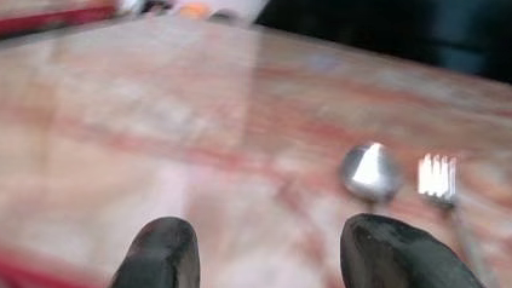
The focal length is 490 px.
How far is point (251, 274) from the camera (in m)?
0.249
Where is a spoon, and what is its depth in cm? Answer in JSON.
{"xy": [370, 173], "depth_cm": 33.5}
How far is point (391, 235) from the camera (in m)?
0.084
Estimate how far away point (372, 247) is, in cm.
8.7
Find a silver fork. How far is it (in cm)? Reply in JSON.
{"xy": [435, 167], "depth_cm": 39.0}
